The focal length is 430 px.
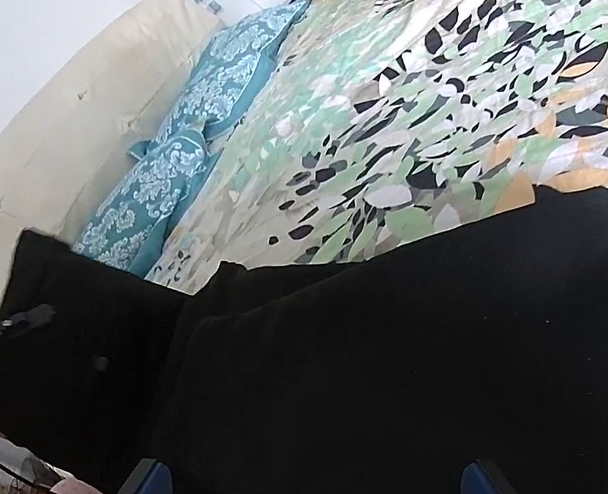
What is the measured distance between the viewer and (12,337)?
27.0cm

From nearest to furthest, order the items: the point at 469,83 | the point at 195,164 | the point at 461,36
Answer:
1. the point at 469,83
2. the point at 461,36
3. the point at 195,164

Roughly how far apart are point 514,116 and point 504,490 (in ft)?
0.917

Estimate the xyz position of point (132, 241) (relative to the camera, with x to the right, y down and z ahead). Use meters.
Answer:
(-0.363, -0.025, 0.876)

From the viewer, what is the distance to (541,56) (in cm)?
30.7

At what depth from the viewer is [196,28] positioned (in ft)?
5.459

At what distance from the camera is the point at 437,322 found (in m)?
0.192

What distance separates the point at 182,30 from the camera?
160.8cm

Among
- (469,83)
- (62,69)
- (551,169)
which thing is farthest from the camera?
(62,69)

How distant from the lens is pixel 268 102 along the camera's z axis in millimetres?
909

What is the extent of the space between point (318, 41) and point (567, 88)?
0.799m

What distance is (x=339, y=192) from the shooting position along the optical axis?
419 mm

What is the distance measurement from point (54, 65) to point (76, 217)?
31.07 inches

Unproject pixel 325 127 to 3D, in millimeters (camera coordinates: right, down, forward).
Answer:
(28, -164, 575)

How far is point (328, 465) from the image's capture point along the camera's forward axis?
7.38 inches

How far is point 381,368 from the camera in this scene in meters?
0.201

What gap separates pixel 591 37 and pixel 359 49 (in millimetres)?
455

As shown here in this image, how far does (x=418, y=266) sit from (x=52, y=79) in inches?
56.75

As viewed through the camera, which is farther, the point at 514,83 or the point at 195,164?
the point at 195,164

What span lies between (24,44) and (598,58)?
1.866m

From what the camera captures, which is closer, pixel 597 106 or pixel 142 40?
pixel 597 106

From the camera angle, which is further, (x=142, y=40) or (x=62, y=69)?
(x=142, y=40)

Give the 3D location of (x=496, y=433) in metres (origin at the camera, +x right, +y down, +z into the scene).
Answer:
(0.074, 0.068, 0.142)
